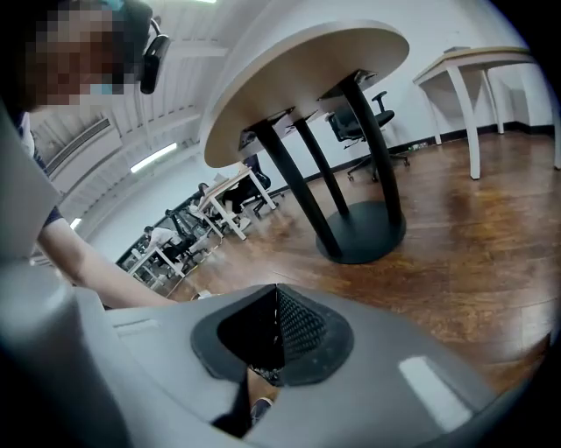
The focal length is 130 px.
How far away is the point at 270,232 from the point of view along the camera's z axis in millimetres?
1265

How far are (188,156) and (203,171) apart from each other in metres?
0.650

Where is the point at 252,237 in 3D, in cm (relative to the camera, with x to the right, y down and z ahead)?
(-28.4, 18.9, 140.3)

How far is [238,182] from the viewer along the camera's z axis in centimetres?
169.5

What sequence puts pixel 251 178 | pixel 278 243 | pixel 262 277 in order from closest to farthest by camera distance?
1. pixel 262 277
2. pixel 278 243
3. pixel 251 178

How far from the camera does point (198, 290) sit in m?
1.068

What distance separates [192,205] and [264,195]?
2056 millimetres

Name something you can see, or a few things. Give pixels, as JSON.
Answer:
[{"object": "round table", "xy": [307, 78]}]

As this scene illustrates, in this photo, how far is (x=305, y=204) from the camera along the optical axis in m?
0.507

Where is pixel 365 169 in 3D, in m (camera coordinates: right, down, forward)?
(0.940, -0.557, 1.257)

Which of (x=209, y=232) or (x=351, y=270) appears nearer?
(x=351, y=270)

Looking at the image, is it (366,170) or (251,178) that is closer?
(366,170)

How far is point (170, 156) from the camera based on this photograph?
250.8 centimetres

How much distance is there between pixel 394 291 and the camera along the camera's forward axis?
32.7 cm

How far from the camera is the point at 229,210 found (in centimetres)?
163.5

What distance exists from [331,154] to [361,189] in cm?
83.9

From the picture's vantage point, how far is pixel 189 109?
1864 millimetres

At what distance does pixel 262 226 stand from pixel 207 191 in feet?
2.344
